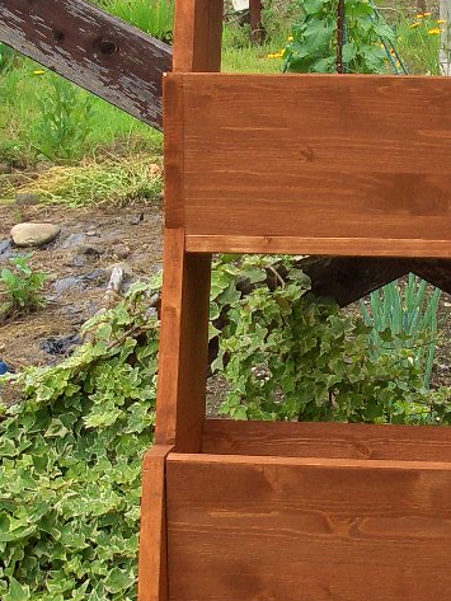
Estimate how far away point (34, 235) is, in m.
5.209
